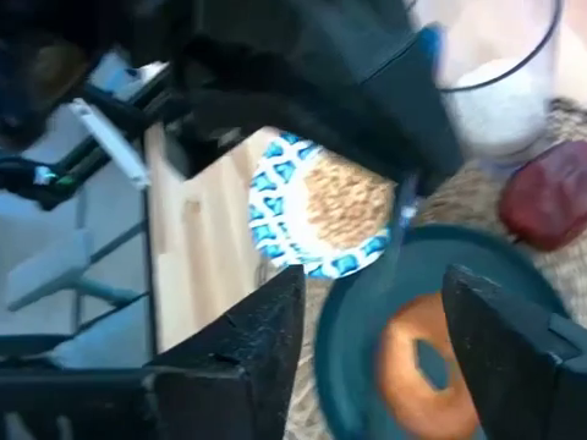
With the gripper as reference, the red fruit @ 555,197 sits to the right.
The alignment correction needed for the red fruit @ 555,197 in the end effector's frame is 12.3 cm right and 2.0 cm down.
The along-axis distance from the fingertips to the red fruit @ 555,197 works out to 14.3 cm.
